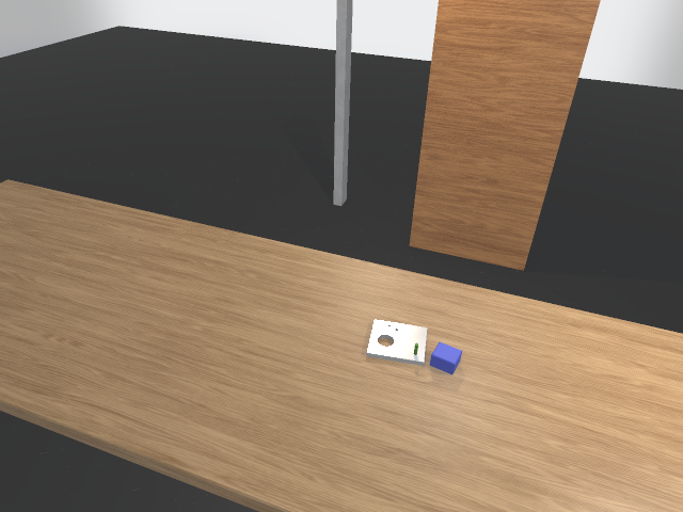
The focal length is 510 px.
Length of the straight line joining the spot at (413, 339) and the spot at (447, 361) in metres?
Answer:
0.083
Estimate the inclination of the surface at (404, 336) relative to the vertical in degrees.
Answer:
90
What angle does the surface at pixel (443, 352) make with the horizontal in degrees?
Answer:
2
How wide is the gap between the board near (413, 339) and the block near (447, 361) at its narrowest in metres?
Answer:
0.009
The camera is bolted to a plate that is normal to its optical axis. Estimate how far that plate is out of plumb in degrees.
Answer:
35
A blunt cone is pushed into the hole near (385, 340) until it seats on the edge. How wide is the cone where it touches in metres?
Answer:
0.030
